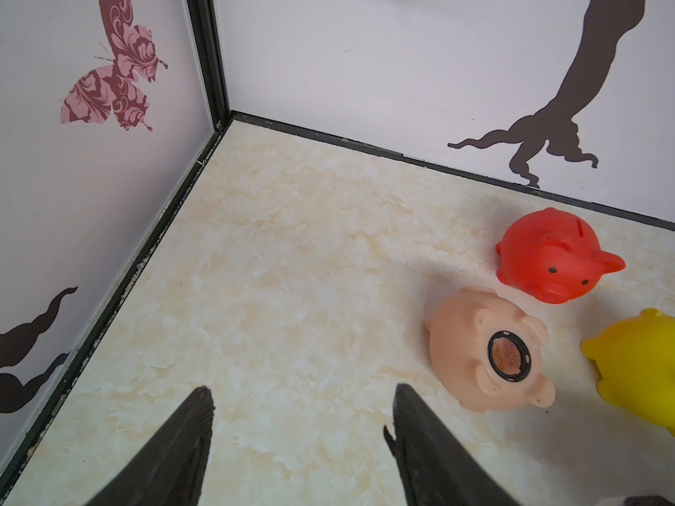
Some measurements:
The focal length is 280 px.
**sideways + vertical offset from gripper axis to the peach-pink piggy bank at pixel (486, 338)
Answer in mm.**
You'd move 186mm to the right and 119mm down.

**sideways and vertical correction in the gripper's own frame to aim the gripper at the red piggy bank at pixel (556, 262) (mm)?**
Move 315mm to the right and 89mm down.

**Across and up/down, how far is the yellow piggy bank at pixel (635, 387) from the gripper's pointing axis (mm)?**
Move 376mm to the right and 191mm down.

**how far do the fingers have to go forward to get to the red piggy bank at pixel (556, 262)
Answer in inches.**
Something like 9.3in.

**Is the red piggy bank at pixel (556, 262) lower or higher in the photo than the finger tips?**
The red piggy bank at pixel (556, 262) is higher in the photo.

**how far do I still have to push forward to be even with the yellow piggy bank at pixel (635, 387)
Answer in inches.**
Approx. 5.9in.

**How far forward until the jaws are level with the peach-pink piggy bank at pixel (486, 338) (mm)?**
That'd be 148mm.

